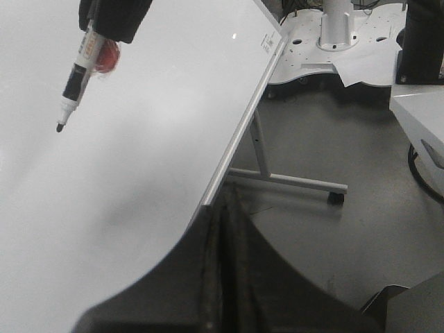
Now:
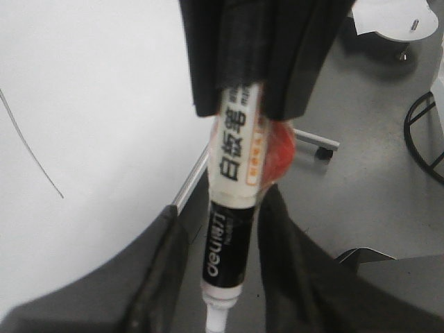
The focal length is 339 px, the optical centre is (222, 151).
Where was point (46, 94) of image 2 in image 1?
[68, 154]
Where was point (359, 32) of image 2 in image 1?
[346, 85]
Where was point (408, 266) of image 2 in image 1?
[427, 287]
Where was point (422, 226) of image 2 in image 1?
out of view
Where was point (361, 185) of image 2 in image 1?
[378, 225]
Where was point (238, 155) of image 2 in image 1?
moved
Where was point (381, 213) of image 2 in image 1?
[405, 250]
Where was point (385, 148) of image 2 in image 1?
[394, 185]
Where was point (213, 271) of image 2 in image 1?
moved
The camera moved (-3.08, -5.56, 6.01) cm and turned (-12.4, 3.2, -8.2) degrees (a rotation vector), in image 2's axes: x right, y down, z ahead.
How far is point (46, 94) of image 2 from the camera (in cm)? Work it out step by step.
Same point in image 1: (68, 154)
Lens distortion: small
Without the rotation = (68, 154) rotated by (12.4, -3.2, 8.2) degrees = (46, 54)
Disparity in y = 54 - 94 = -40 px
Pixels from centre = 54 - 151 = -97 px
Depth = (focal length · move down - pixels from centre · move ahead) / disparity = (339 · (-5.56) - (-97) · 6.01) / (-40) = (-1884.84 - (-582.97)) / (-40) = -1301.87 / (-40) = 32.5 cm
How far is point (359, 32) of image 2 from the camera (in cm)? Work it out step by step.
Same point in image 1: (346, 85)
Lens distortion: small
Without the rotation = (346, 85) rotated by (12.4, -3.2, 8.2) degrees = (346, 25)
Disparity in x = 346 - 359 = -13 px
Pixels from centre = 346 - 222 = 124 px
Depth = (focal length · move right - pixels from centre · move ahead) / disparity = (339 · (-3.08) - 124 · 6.01) / (-13) = (-1044.12 - 745.24) / (-13) = -1789.36 / (-13) = 137.6 cm
